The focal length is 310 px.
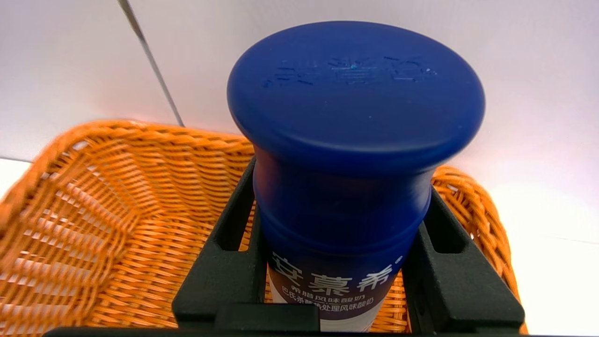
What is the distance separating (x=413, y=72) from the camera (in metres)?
0.072

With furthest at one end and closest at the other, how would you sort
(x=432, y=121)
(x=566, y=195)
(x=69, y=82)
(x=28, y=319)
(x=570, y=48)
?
(x=566, y=195) → (x=69, y=82) → (x=28, y=319) → (x=570, y=48) → (x=432, y=121)

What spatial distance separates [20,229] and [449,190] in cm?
27.3

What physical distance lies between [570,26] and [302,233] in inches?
5.85

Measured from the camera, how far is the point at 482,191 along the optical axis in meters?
0.198

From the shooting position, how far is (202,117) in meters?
0.215

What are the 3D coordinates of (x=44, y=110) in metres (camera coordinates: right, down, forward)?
(-0.202, -0.049, 0.237)

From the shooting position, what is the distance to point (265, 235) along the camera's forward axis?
0.294ft

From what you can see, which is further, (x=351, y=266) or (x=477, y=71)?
(x=477, y=71)

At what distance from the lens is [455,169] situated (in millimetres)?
208

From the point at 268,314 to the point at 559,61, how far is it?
6.81 inches

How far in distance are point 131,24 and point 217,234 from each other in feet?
0.445

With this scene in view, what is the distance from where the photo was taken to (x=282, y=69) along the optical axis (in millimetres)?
72

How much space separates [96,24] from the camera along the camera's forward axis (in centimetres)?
16.2

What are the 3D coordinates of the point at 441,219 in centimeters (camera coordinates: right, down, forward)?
(4.3, 1.5, 9.4)

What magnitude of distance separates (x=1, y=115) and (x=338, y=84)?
1.051ft

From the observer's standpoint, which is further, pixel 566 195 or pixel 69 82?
pixel 566 195

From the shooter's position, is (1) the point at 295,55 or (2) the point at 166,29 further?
(2) the point at 166,29

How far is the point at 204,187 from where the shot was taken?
24.3 cm

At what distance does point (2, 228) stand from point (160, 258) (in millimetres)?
101

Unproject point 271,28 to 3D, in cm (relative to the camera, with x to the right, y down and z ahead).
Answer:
(-1.5, -7.1, 14.9)

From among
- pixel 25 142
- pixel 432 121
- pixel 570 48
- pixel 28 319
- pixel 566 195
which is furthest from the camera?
pixel 25 142

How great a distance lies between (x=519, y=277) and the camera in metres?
0.268
